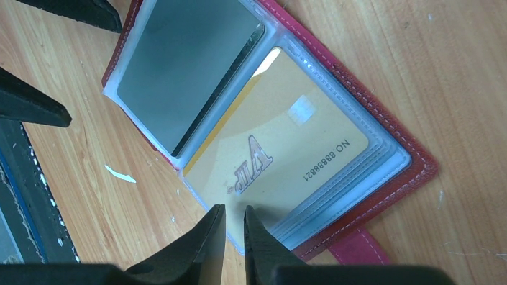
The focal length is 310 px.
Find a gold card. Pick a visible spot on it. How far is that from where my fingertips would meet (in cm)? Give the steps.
Where the fingertips would meet: at (233, 211), depth ~ 14.9 cm
Gold card: at (285, 139), depth ~ 13.1 cm
Forward = object depth - fingertip depth = 13.1 - 14.9 = -1.8 cm
Right of the fingertips ~ 2.3 cm
Down from the fingertips ~ -3.3 cm
Total distance = sqrt(forward**2 + right**2 + down**2) = sqrt((-1.8)**2 + 2.3**2 + (-3.3)**2) = 4.4 cm
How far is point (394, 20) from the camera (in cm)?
11.2
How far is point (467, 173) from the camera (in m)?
0.112
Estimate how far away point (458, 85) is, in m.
0.107
